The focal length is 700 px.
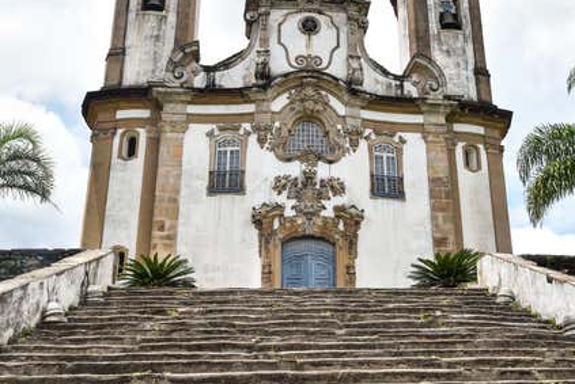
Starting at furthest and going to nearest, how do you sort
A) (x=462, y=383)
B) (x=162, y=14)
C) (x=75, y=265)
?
(x=162, y=14) > (x=75, y=265) > (x=462, y=383)

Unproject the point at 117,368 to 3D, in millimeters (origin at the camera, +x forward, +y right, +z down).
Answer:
(6608, -1535, 1587)

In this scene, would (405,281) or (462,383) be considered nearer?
(462,383)

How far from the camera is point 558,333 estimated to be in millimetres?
8039

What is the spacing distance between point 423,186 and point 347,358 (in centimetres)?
1014

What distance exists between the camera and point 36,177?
17.6 metres

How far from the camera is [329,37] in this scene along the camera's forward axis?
17.9 metres

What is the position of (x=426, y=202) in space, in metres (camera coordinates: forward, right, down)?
(16.27, 3.22, 0.24)

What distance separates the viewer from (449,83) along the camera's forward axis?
18740mm

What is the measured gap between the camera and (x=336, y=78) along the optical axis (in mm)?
16693

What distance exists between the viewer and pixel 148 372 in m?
6.50

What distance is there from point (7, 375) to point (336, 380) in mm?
2939

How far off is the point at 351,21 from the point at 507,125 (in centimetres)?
499

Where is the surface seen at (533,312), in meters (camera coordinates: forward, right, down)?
(9.34, 3.25, 1.58)

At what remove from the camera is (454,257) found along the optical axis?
1242 centimetres

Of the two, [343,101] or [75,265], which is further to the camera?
[343,101]

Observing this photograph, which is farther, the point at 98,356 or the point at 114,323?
the point at 114,323

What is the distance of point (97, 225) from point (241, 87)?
15.2 feet

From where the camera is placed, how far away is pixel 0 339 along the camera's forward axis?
751 cm

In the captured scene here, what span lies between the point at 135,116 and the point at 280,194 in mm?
4296

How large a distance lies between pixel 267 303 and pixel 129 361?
3.14 m

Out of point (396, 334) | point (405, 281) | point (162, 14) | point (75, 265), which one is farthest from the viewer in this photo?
point (162, 14)

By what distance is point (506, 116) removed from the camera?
1824cm
